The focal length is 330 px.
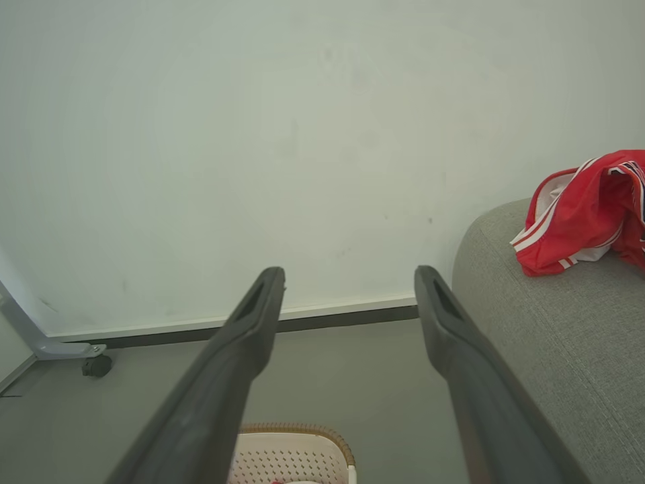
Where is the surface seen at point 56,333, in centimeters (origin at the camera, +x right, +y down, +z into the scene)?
(-74.7, 25.7, 96.0)

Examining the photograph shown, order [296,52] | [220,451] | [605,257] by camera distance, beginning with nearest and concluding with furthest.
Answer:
1. [220,451]
2. [605,257]
3. [296,52]

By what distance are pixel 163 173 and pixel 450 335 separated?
0.749 metres

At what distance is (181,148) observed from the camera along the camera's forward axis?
0.687 m

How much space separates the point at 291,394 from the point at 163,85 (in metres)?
0.649

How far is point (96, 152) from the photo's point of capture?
71.9cm

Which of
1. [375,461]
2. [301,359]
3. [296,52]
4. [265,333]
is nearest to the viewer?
[265,333]

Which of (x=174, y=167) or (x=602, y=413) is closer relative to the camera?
(x=602, y=413)

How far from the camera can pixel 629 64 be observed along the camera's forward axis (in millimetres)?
491

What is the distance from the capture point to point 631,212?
0.258 m

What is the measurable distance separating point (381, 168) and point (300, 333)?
1.539 feet

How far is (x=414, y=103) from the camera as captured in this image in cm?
58.2

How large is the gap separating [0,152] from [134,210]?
299 mm

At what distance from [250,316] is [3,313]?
1.071m

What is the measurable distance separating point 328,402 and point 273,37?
2.219ft

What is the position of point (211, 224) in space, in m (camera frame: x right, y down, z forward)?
(-0.241, -0.037, 0.751)

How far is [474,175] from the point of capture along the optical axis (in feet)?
2.017

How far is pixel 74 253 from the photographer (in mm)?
838

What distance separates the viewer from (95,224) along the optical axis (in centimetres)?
79.4

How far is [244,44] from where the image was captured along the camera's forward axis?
58.9 cm

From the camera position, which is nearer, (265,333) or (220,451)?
(220,451)

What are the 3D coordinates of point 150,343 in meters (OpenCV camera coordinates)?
(-0.477, 0.283, 0.940)
